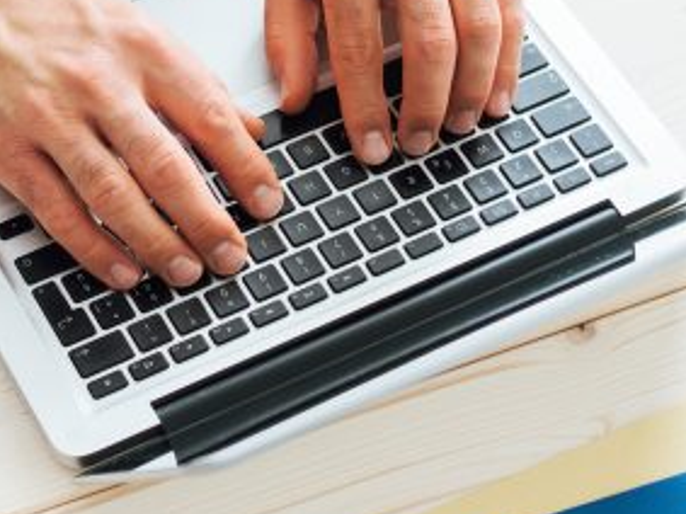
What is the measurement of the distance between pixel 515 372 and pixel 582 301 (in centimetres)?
5

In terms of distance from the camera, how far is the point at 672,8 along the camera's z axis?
94 centimetres

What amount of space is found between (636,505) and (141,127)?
0.99 feet

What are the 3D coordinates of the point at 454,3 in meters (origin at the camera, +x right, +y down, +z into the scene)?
(0.06, -0.14, 0.87)

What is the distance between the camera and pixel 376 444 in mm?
786

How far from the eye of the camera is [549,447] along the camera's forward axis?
2.61ft

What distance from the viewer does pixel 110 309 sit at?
0.79 meters

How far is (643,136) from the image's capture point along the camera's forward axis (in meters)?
0.87

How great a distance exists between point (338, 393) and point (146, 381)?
0.31ft

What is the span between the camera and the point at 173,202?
797 mm

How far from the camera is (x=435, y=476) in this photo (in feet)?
2.56

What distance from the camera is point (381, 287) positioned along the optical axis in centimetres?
81

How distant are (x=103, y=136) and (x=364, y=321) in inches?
6.6

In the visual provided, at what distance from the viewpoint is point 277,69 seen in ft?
2.86

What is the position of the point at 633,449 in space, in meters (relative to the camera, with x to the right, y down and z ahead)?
(0.14, 0.09, 0.80)

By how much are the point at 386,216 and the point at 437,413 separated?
0.10 metres

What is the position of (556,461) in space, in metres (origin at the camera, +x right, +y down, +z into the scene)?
(0.10, 0.10, 0.79)

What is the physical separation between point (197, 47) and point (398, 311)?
0.20 m
